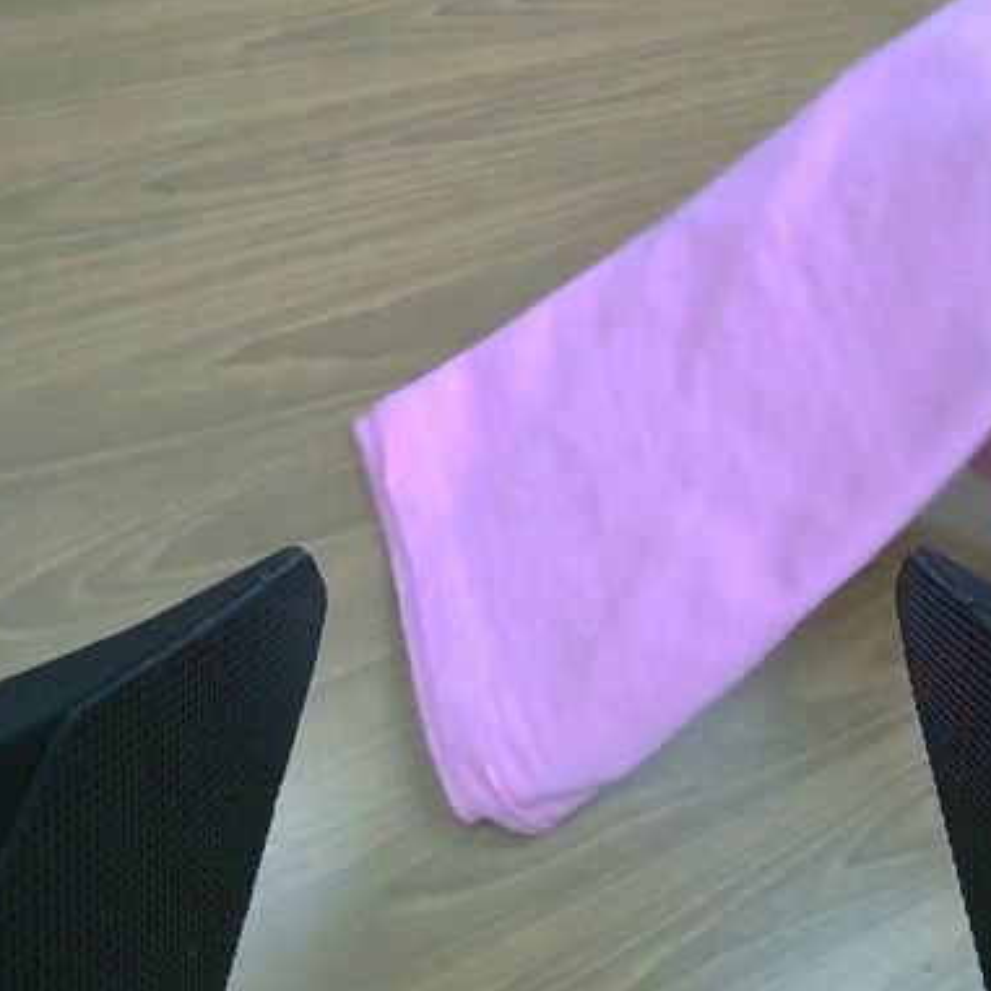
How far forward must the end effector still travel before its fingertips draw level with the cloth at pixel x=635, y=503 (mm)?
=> about 157 millimetres
